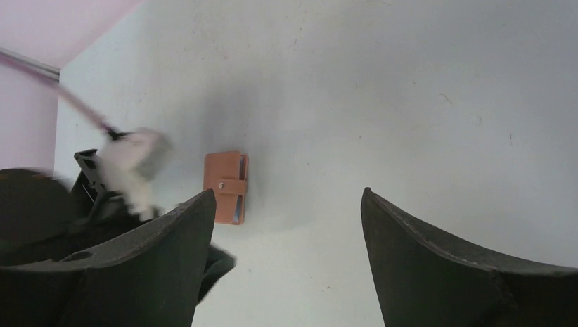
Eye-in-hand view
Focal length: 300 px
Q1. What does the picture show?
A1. A small brown wallet-like item with a strap lies on a pale surface, with dark gripper fingers in front and a blurry dark and white object at the left.

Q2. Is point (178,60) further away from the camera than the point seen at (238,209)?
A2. Yes

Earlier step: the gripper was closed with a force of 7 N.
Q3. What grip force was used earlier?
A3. 7 N

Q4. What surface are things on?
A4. A plain, pale grey-white surface.

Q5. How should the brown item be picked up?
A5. Gently, by its opposite sides.

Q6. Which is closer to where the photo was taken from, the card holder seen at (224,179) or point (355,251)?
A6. Point (355,251)

